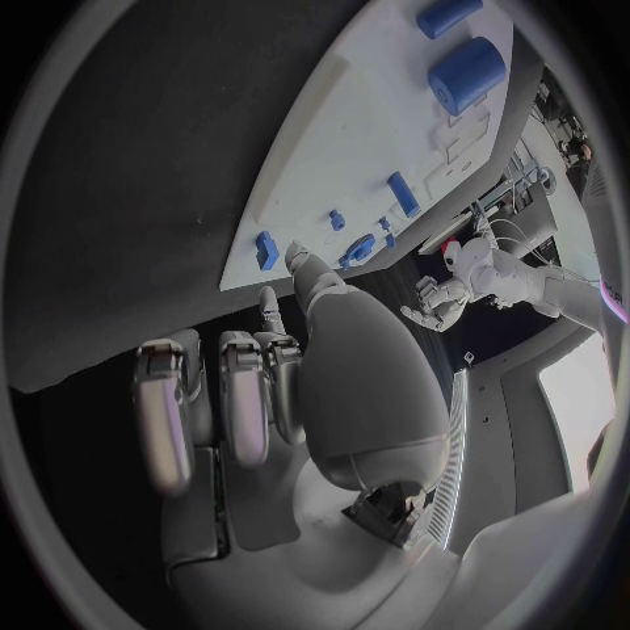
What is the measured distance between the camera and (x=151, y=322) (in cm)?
16.9

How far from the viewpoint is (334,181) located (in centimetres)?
12.4

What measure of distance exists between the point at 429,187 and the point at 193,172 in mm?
307

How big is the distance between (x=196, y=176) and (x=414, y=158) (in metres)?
0.202

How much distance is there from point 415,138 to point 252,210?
0.163m

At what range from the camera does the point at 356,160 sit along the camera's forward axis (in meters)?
0.113

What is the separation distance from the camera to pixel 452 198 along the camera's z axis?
33.8cm

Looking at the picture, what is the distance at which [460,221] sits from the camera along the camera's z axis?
4.038ft

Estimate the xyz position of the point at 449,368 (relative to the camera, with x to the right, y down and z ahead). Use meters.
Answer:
(2.308, 0.710, 2.340)

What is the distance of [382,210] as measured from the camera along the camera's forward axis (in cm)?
23.7

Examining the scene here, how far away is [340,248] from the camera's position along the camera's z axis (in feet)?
0.962

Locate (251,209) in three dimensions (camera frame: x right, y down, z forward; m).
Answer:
(-0.046, -0.066, 0.123)

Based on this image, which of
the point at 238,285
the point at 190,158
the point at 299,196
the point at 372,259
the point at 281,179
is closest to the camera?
the point at 190,158

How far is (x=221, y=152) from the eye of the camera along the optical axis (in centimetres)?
8.1

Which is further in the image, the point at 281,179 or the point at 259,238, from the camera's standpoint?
the point at 259,238

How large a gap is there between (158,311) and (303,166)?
0.202 meters

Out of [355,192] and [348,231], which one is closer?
[355,192]

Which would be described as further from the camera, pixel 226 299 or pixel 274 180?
pixel 226 299

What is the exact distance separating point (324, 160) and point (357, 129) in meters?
0.028

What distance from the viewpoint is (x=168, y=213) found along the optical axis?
89 millimetres

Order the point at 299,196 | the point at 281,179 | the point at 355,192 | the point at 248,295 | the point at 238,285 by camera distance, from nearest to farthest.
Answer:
the point at 281,179
the point at 299,196
the point at 355,192
the point at 238,285
the point at 248,295

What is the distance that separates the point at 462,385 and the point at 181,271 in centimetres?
340.4

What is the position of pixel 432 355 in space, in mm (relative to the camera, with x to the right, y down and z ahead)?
(1466, 388, 1802)
